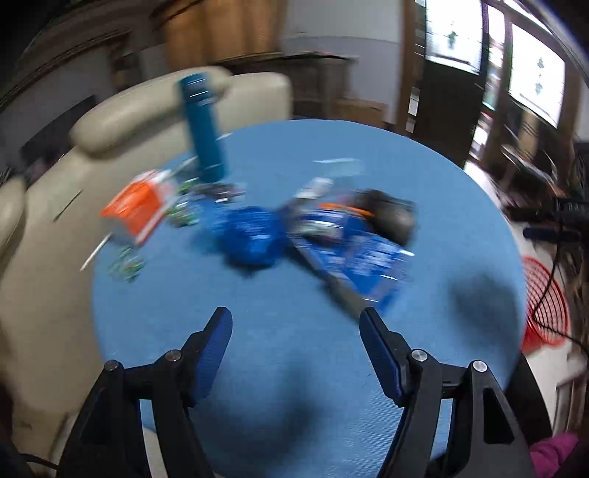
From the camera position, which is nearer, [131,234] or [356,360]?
[356,360]

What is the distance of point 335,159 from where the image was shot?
475 mm

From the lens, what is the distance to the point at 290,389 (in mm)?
190

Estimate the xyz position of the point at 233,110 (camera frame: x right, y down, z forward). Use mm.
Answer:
(-206, -483, 640)

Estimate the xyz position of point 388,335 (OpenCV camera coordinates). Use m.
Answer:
(0.041, 0.035, 0.086)

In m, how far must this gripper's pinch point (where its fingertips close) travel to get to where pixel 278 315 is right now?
0.119

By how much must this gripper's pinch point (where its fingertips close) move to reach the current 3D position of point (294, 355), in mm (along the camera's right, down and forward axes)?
(1, 69, 83)

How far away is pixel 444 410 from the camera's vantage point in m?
0.153

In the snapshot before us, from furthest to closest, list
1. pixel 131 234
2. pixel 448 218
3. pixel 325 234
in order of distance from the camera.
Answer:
1. pixel 448 218
2. pixel 131 234
3. pixel 325 234

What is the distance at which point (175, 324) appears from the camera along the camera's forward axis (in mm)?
236

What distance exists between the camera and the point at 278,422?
0.168m

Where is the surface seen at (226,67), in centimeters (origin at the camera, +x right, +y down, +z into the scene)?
(-71.6, -198.4, 173.2)

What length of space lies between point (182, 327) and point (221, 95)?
27.23 inches

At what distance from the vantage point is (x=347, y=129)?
61.4cm

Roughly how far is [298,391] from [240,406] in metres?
0.059

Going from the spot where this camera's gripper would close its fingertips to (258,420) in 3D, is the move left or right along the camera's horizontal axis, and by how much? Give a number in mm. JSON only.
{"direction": "left", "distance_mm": 33}

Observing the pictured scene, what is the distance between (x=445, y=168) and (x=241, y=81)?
2.416 ft

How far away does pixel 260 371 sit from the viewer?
20.3cm

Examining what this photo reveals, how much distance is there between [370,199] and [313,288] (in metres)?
0.160

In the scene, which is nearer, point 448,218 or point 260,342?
point 260,342

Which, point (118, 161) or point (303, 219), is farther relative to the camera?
point (118, 161)

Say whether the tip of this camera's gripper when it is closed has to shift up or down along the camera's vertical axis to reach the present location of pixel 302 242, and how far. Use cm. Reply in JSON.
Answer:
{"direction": "up", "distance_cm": 4.6}

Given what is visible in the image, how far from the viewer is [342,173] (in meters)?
0.432

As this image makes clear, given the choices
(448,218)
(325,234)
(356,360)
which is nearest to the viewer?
(356,360)

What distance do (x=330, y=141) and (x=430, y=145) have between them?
6.344 feet

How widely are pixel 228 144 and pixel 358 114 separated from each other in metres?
1.779

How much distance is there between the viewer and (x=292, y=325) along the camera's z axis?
235mm
